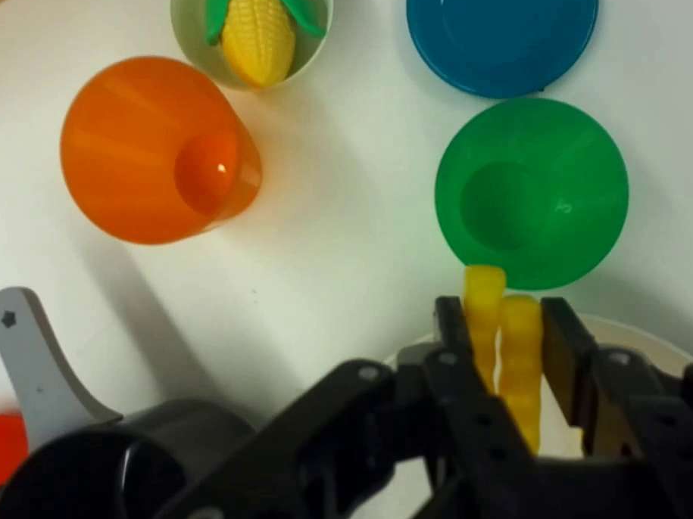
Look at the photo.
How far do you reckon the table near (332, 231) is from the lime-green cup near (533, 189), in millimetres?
108 millimetres.
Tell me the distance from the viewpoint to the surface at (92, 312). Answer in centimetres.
32.7 centimetres.
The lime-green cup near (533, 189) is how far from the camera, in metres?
0.270 metres.
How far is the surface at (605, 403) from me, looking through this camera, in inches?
4.3 inches.
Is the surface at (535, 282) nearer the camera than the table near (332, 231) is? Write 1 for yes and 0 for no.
1
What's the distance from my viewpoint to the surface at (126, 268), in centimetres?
32.3 centimetres.
